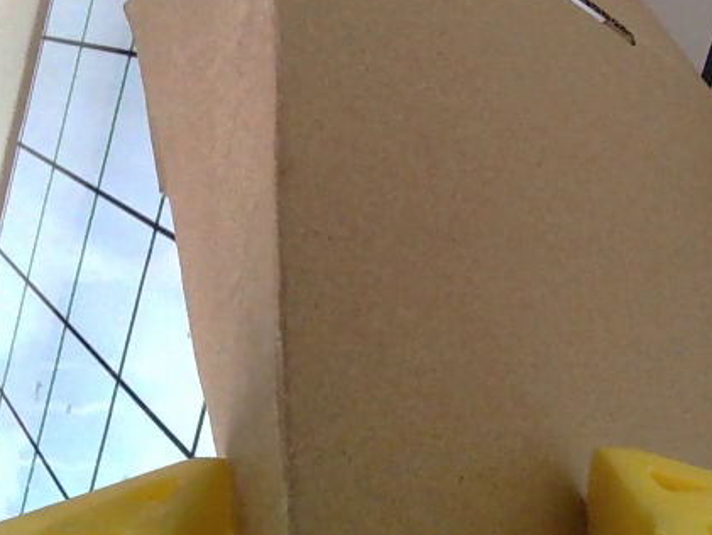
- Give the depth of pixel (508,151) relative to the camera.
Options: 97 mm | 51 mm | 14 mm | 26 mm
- 97 mm
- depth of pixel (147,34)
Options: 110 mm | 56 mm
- 110 mm
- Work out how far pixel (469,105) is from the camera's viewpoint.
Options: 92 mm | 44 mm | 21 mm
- 92 mm
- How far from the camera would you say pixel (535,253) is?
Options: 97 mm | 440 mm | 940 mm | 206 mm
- 97 mm
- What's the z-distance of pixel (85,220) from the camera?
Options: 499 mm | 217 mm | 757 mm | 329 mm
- 499 mm
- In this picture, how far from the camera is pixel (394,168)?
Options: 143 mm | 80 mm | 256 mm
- 80 mm
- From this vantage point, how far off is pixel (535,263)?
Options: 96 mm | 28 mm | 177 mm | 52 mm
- 96 mm
